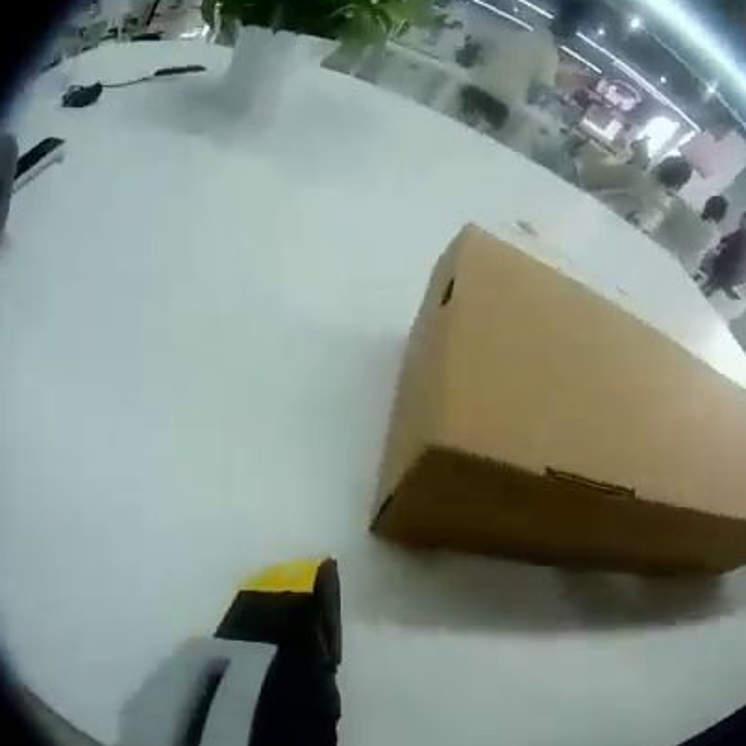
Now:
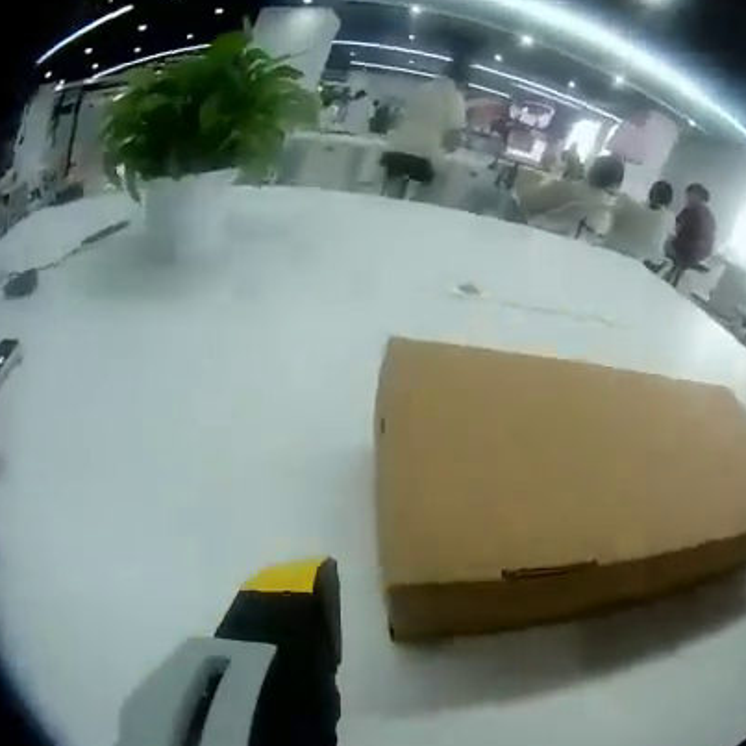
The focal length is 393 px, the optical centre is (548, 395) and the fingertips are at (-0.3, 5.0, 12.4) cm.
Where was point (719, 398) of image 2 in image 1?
[743, 399]
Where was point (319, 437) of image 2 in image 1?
[350, 315]
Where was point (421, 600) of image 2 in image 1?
[443, 482]
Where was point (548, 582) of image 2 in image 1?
[581, 499]
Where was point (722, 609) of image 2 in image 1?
[706, 603]
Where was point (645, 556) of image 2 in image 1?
[673, 505]
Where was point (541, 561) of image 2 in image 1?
[579, 471]
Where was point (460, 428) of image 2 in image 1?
[522, 322]
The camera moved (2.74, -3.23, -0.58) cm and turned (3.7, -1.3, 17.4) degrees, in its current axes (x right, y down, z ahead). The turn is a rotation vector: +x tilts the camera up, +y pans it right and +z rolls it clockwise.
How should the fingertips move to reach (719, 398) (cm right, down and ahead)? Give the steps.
Same point in image 1: (743, 399)
Lens distortion: too large to triangulate
Depth by eye ≈ 31.8 cm
Right of the camera ≈ 14.8 cm
Down from the camera ≈ 0.3 cm
From the fingertips = (right, down, depth) - fingertips = (14.8, 0.3, 31.8) - (-0.3, 5.0, 12.4) = (15.1, -4.7, 19.4) cm
Between the fingers? no
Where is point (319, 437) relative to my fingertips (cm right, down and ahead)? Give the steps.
Same point in image 1: (350, 315)
Lens distortion: too large to triangulate
Depth by eye ≈ 25.3 cm
Right of the camera ≈ -16.9 cm
Down from the camera ≈ 3.1 cm
From the fingertips = (right, down, depth) - fingertips = (-16.9, 3.1, 25.3) - (-0.3, 5.0, 12.4) = (-16.6, -1.9, 12.9) cm
Between the fingers? no
